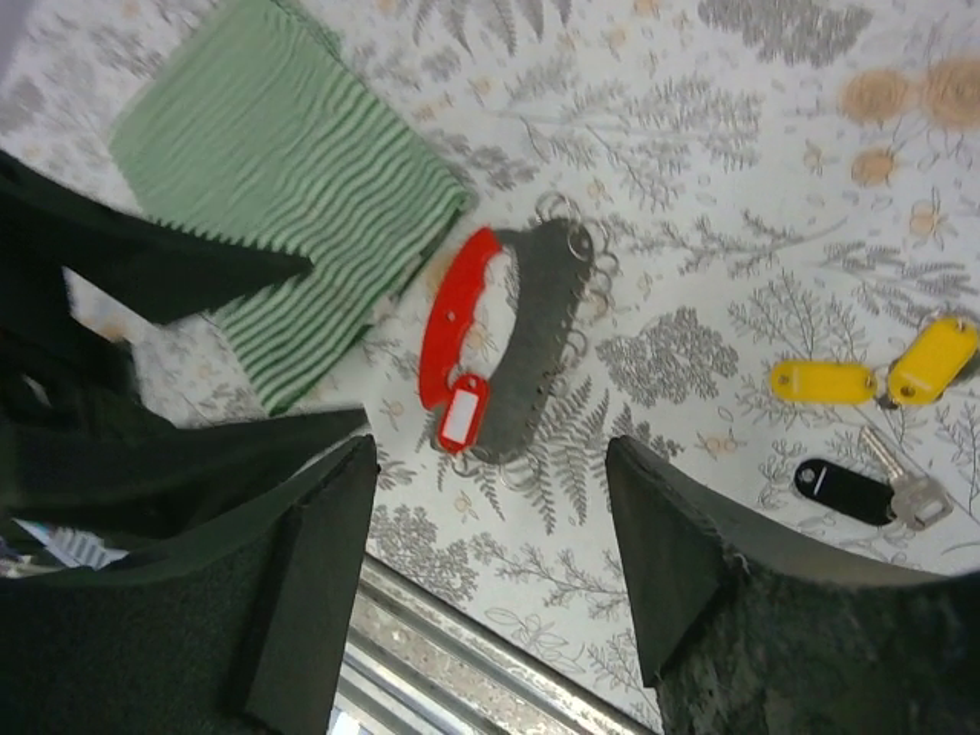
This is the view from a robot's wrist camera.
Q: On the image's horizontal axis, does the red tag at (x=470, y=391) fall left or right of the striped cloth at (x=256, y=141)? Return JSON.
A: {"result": "right"}
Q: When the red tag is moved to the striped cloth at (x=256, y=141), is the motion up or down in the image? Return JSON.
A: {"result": "up"}
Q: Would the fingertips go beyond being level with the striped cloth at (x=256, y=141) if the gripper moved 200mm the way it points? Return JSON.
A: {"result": false}
